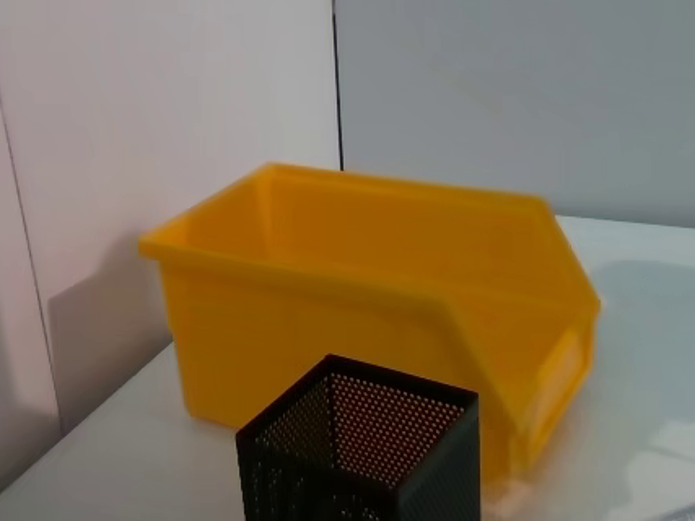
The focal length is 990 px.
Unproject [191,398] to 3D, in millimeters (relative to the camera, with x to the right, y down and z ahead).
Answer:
(-91, 80, 573)

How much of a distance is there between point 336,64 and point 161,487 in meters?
0.471

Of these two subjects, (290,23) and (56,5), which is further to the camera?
(290,23)

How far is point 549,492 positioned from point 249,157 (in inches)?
14.59

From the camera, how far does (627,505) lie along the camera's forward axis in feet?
1.654

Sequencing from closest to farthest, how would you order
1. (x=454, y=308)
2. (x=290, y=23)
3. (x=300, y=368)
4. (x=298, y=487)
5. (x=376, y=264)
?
(x=298, y=487) → (x=454, y=308) → (x=300, y=368) → (x=376, y=264) → (x=290, y=23)

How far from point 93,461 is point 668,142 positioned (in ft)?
1.679

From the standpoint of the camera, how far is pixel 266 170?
62.4 cm

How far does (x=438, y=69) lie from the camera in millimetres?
849

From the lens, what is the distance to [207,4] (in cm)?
69.2

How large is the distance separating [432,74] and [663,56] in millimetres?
184

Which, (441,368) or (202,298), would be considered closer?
(441,368)

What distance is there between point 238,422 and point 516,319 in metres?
0.170

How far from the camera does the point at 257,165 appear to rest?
0.789 meters

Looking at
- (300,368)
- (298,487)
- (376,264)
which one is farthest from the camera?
(376,264)

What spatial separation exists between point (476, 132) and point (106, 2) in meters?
0.372

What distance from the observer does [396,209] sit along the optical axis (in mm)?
592

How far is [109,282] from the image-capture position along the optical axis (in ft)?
2.074

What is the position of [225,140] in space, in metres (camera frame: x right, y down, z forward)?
(-0.091, -0.090, 0.737)

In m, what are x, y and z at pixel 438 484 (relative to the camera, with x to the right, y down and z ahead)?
(0.033, 0.082, 0.368)

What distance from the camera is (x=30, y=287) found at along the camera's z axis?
1.850 feet

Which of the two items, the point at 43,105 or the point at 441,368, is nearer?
the point at 441,368

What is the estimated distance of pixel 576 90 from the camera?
814mm
